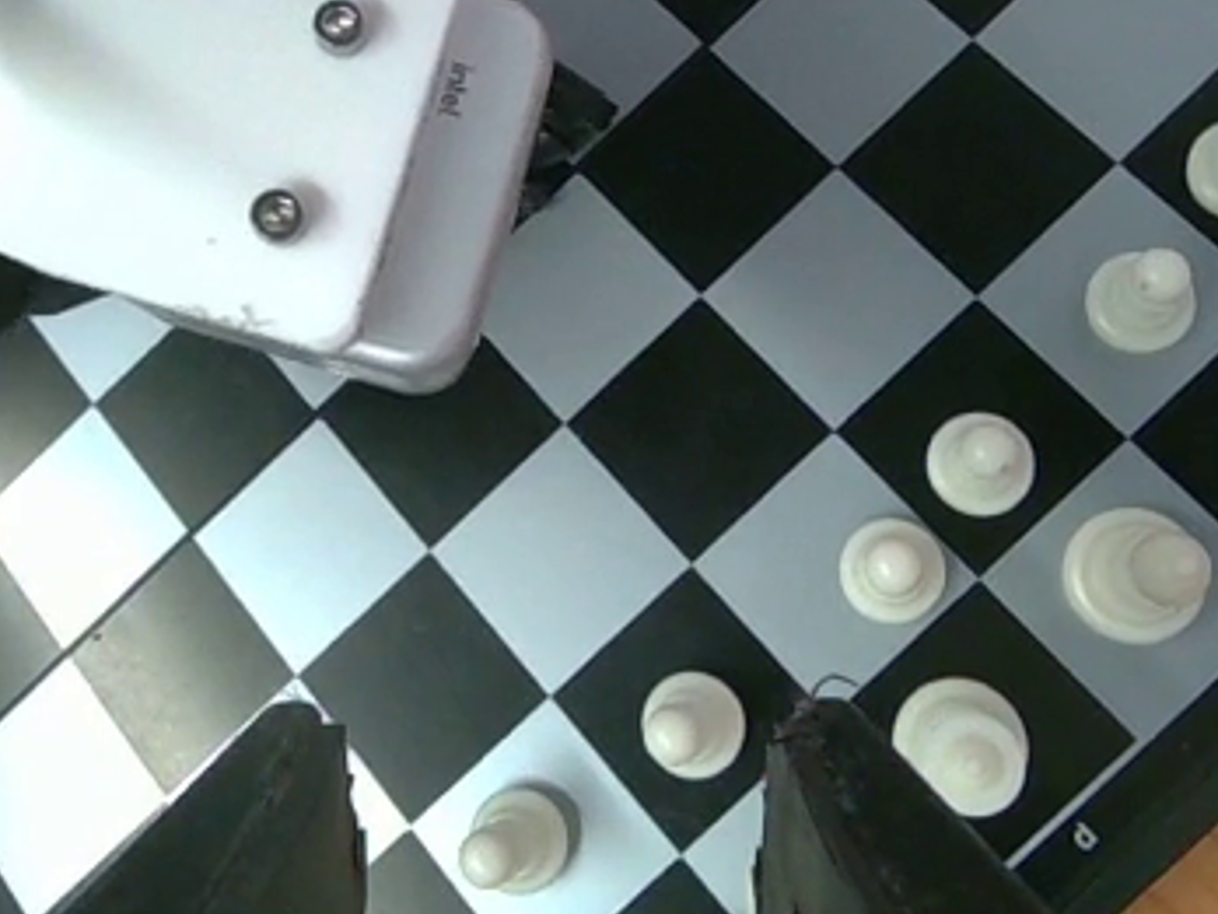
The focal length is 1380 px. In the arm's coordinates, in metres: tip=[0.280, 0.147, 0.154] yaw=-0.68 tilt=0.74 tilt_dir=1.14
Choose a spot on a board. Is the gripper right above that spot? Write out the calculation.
Board: pixel (915, 29)
Where the gripper would land: (737, 715)
Gap right in the picture ≈ 0.033 m
Gap up in the picture ≈ 0.112 m
Picture right, in the arm's axes = (cos(yaw), sin(yaw)) = (cos(-0.68), sin(-0.68)) = (0.778, -0.629)
Picture up, in the arm's axes = (-sin(yaw), cos(yaw)) = (0.629, 0.778)
Move = gap right × picture right + gap up × picture up = 0.033 × (0.778, -0.629) + 0.112 × (0.629, 0.778) = (0.096, 0.066) m
New position = tip + move = (0.280, 0.147) + (0.096, 0.066) = (0.376, 0.213) m
Length of the move = √(0.096² + 0.066²) = 0.116 m
Lined up (within 0.02 m)? 0.116 ≥ 0.02, so no
